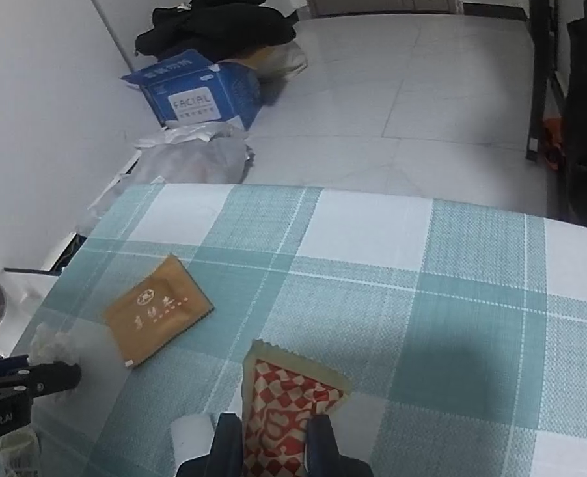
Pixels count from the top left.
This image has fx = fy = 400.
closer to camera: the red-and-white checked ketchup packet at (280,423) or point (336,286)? the red-and-white checked ketchup packet at (280,423)
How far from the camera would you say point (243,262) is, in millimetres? 252 millimetres
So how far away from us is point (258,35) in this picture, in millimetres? 1192 millimetres
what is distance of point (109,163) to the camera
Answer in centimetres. 113.4 centimetres
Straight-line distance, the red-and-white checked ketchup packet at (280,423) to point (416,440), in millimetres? 78 millimetres
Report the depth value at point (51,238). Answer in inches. 38.1 inches
